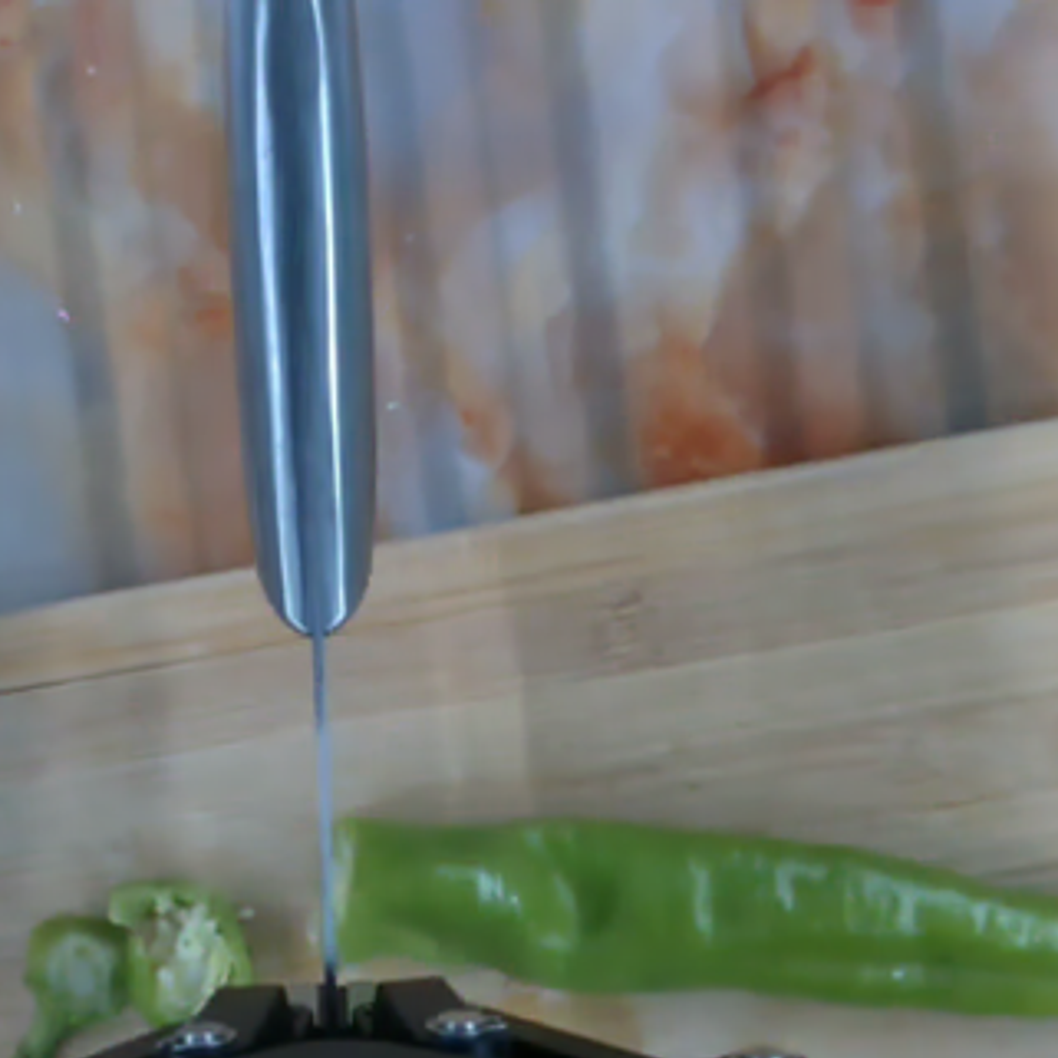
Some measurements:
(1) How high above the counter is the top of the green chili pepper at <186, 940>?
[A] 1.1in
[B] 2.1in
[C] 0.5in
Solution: [A] 1.1in
